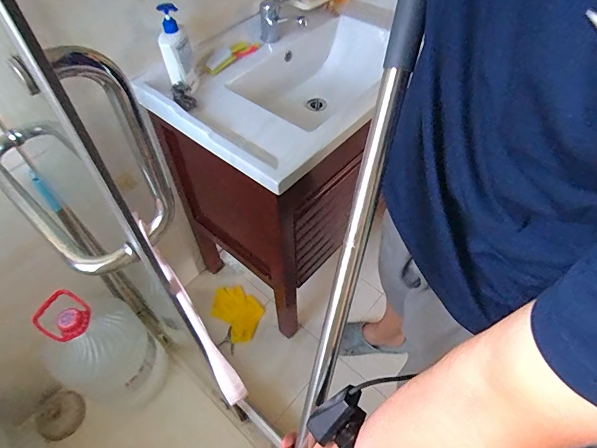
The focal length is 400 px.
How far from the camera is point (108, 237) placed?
1116 mm

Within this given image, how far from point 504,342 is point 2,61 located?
97.7 cm

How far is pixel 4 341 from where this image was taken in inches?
38.95

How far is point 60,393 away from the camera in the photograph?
4.022 ft

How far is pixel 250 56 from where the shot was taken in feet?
3.430

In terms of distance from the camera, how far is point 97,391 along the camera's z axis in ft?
3.445

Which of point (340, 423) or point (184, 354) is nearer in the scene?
point (340, 423)

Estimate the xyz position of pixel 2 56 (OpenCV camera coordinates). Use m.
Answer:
(-0.590, -0.335, 0.771)

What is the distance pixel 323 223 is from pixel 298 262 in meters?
0.130

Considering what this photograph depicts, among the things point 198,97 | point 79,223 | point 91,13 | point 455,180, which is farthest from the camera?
point 79,223

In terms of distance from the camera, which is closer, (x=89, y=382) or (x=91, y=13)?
(x=91, y=13)

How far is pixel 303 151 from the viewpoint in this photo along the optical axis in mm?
795

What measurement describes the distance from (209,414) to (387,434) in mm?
990

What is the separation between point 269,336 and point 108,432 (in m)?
0.561

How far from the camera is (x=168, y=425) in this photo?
3.857ft

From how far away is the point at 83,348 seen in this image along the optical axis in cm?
106.1

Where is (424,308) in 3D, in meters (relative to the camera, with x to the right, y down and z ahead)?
(0.203, 0.136, 0.650)

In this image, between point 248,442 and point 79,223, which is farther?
point 248,442

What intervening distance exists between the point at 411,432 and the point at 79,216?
0.955m

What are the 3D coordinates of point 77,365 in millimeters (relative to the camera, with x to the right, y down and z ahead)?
(-586, 374, 1041)

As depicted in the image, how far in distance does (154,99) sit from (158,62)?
0.150 metres

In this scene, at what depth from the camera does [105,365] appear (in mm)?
1075

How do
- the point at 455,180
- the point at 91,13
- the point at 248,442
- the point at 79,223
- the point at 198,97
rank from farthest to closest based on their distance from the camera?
the point at 248,442, the point at 79,223, the point at 198,97, the point at 91,13, the point at 455,180
